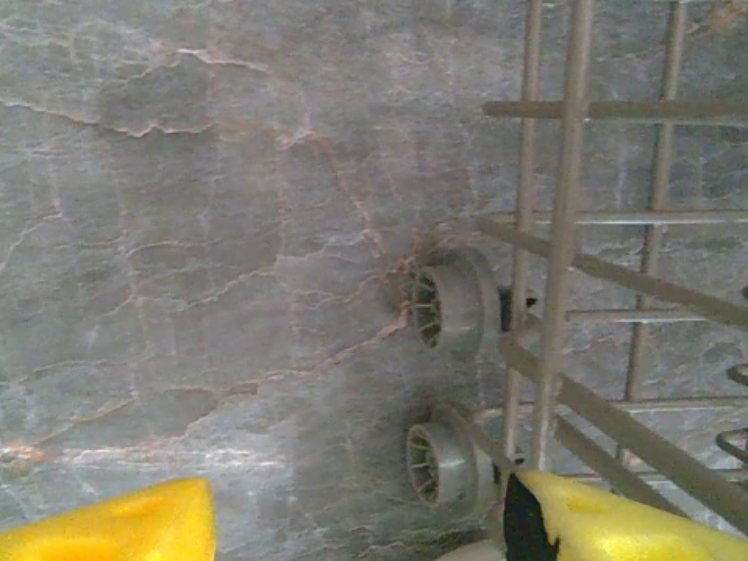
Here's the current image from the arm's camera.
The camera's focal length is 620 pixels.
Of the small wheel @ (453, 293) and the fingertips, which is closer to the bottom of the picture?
The fingertips.
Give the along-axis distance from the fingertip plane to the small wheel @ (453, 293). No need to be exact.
88 millimeters.
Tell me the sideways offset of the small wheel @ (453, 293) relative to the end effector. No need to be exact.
Right: 27 millimeters.
